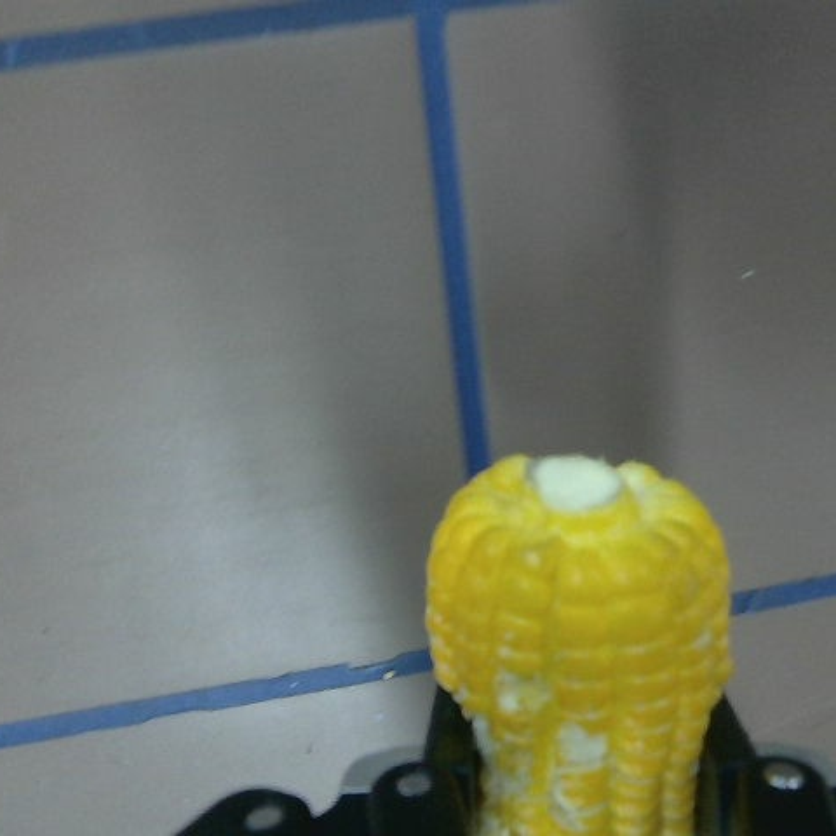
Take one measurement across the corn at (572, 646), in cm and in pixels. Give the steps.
Actual size ≈ 4.4 cm
Edge pixels: (431, 646), (727, 646)
Apparent size = 727 - 431 = 296 px
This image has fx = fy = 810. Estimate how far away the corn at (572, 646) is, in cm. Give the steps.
Distance from the camera = focal length · actual size / apparent size = 810 · 4.4 / 296 = 12.0 cm
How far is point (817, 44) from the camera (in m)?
0.31
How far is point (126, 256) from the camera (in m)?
0.30
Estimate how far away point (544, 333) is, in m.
0.32
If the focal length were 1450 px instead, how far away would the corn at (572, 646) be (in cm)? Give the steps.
Distance from the camera = focal length · actual size / apparent size = 1450 · 4.4 / 296 = 21.6 cm
